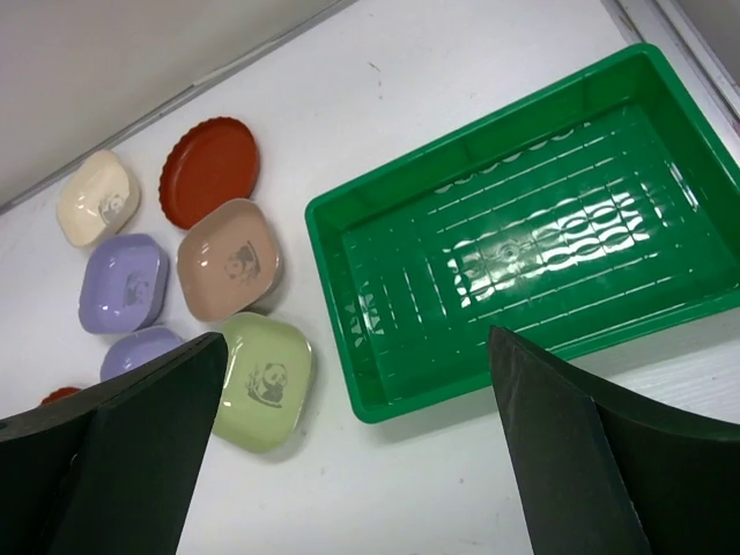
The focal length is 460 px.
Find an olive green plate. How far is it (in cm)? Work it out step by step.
Location: (267, 375)
Edge pixels: (259, 453), (270, 318)
Span in the image = √((270 - 259)² + (453 - 318)²) = 135 px
Real span ≈ 15.0 cm
Depth = focal length × real span / span in the image = 460 × 15.0 / 135 = 51.1 cm
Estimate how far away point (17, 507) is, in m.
0.063
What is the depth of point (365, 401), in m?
0.435
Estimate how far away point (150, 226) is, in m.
0.679
